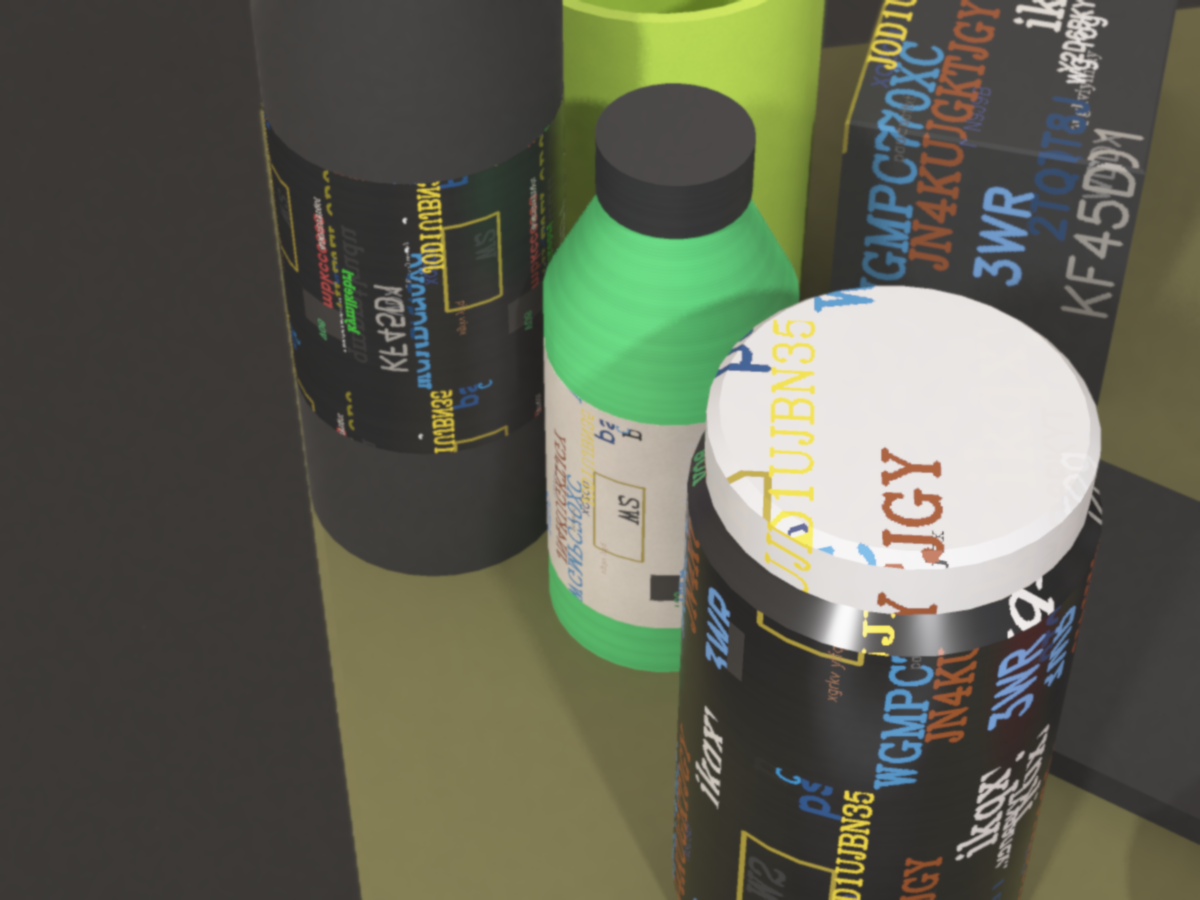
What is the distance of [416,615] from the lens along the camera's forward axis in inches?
21.84

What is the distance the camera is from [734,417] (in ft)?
1.34

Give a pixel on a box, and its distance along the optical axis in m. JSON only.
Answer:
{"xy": [1005, 158], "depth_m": 0.553}

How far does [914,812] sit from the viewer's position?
1.412 feet

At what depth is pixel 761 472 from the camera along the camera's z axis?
39.9 cm

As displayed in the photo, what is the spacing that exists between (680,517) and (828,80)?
0.708 ft

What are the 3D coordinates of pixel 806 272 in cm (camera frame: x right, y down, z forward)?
(5.2, -4.5, 63.2)

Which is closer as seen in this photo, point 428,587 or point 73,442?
point 428,587

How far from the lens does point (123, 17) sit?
2.19 metres

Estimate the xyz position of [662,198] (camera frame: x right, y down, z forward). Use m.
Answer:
(0.011, -0.046, 0.460)

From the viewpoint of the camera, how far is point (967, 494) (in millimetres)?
396

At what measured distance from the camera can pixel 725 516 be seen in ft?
1.33

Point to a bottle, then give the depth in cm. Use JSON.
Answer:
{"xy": [646, 356], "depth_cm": 47.8}

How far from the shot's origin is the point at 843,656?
402mm

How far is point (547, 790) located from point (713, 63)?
15.8 centimetres

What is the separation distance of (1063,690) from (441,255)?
14.8 centimetres

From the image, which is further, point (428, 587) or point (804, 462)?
point (428, 587)

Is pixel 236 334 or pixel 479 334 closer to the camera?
pixel 479 334

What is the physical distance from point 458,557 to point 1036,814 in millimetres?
153
